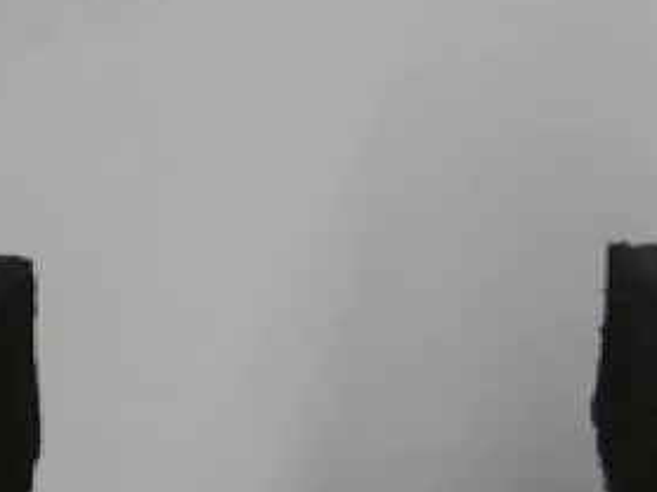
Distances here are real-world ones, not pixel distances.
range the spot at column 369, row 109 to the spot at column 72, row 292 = 0.120 m
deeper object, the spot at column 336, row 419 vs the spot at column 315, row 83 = the spot at column 315, row 83
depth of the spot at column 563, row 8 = 0.434 m
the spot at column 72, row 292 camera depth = 0.378 m
